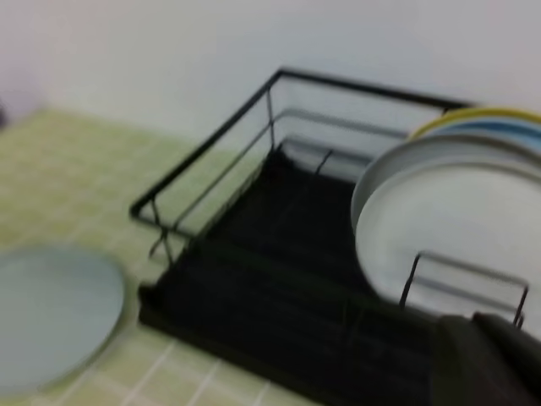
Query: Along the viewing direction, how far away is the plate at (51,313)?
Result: 0.481 m
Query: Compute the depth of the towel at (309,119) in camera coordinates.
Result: Not found
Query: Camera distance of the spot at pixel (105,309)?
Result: 0.482 m
